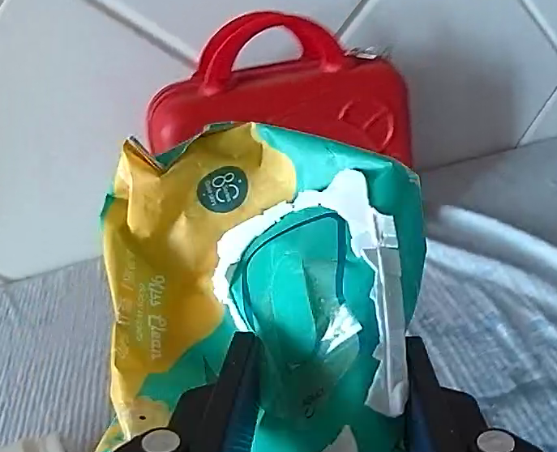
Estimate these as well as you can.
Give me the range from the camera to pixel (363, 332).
11.3 centimetres
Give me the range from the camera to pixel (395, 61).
71.6 centimetres
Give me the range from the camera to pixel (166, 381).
13.3 centimetres
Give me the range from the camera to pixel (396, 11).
68.0 centimetres
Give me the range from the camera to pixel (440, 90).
76.1 centimetres
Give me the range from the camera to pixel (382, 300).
11.3 centimetres
